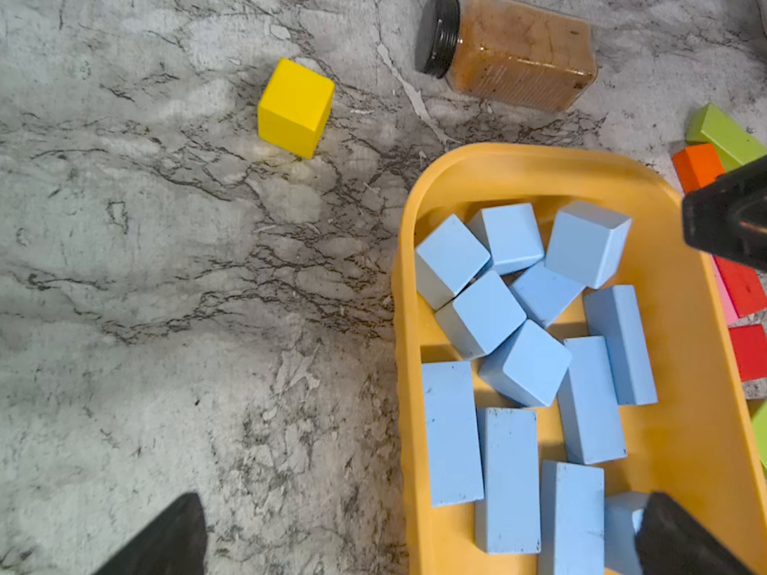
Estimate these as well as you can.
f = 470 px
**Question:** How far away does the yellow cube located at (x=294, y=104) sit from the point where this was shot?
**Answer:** about 23.1 centimetres

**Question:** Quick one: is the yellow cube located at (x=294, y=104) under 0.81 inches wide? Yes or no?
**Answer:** no

